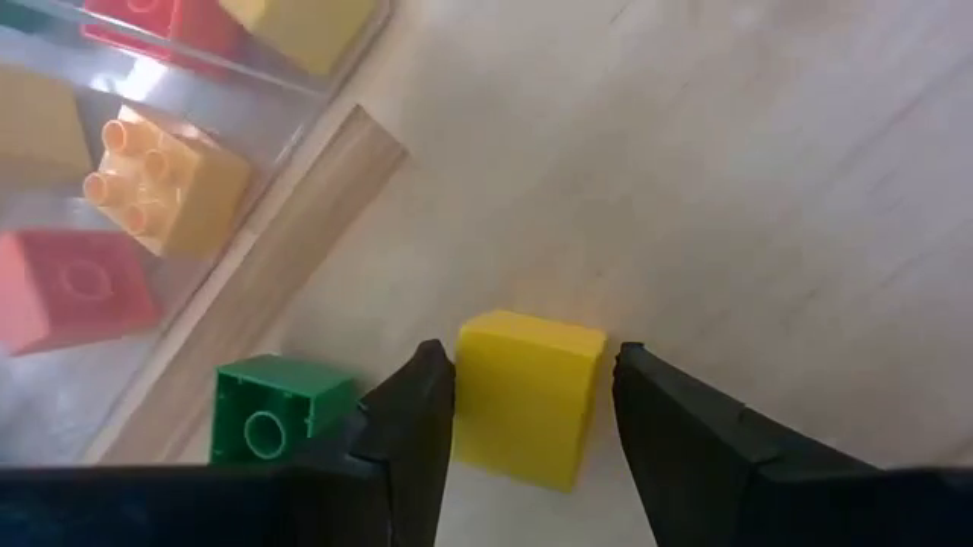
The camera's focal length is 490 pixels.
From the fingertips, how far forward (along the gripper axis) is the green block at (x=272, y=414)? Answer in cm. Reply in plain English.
The axial distance from the jaws to the green block at (x=272, y=414) is 1.2 centimeters.
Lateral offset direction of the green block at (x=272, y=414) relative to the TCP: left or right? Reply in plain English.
With the gripper as reference, the green block at (x=272, y=414) sits to the left.
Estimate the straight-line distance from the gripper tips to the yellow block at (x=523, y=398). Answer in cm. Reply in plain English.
Measured at the fingertips, my distance to the yellow block at (x=523, y=398) is 0.8 centimeters.
